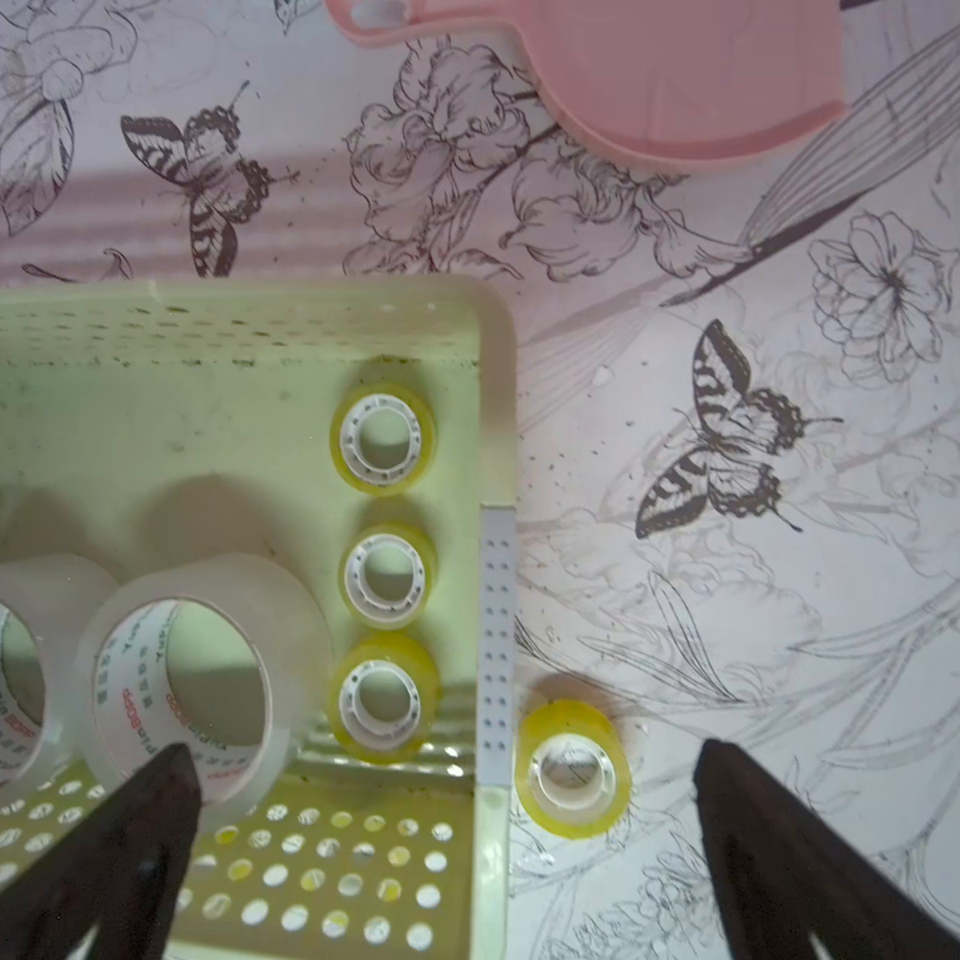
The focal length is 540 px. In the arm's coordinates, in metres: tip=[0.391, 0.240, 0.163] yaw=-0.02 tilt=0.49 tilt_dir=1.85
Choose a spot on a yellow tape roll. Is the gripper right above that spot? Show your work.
Yellow tape roll: pixel (572, 768)
Spot straight below the gripper: (487, 652)
Error right in the image ≈ 0.031 m
Error up in the image ≈ -0.073 m
Image right, in the arm's axes = (cos(yaw), sin(yaw)) = (cos(-0.02), sin(-0.02)) = (1.000, -0.020)
Image up, in the arm's axes = (-sin(yaw), cos(yaw)) = (0.020, 1.000)
Move = error right × image right + error up × image up = 0.031 × (1.000, -0.020) + (-0.073) × (0.020, 1.000) = (0.030, -0.074) m
Goal = tip + move = (0.391, 0.240) + (0.030, -0.074) = (0.421, 0.166) m
Distance to move = √(0.030² + (-0.074)²) = 0.080 m
Lined up (within 0.02 m)? 0.080 ≥ 0.02, so no
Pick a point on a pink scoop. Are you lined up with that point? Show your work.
Pink scoop: pixel (684, 85)
Spot straight below the gripper: (487, 652)
Error right in the image ≈ 0.075 m
Error up in the image ≈ 0.204 m
Image right, in the arm's axes = (cos(yaw), sin(yaw)) = (cos(-0.02), sin(-0.02)) = (1.000, -0.020)
Image up, in the arm's axes = (-sin(yaw), cos(yaw)) = (0.020, 1.000)
Move = error right × image right + error up × image up = 0.075 × (1.000, -0.020) + 0.204 × (0.020, 1.000) = (0.079, 0.202) m
Goal = tip + move = (0.391, 0.240) + (0.079, 0.202) = (0.470, 0.442) m
Distance to move = √(0.079² + 0.202²) = 0.217 m
Lined up (within 0.02 m)? 0.217 ≥ 0.02, so no
